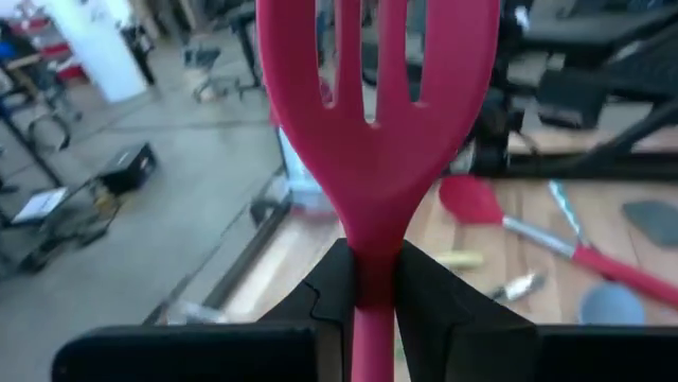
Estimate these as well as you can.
<question>Pixel (21, 275) and pixel (114, 107): distance? [meters]</question>
<answer>3.64</answer>
<question>Quick one: pixel (21, 275) or pixel (102, 172), which is farther out from the camera?</question>
<answer>pixel (102, 172)</answer>
<question>depth from camera for pixel (69, 189)
[meters]</question>
<answer>2.84</answer>
<question>Tell me if pixel (273, 337) is beyond 0.08m from the camera.</question>
<answer>no</answer>
<question>Any idea how far pixel (102, 172) is from pixel (69, 189)? [meters]</question>
<answer>0.30</answer>
<question>Pixel (114, 107) or pixel (228, 155): which one is nearer the camera?</question>
<answer>pixel (228, 155)</answer>
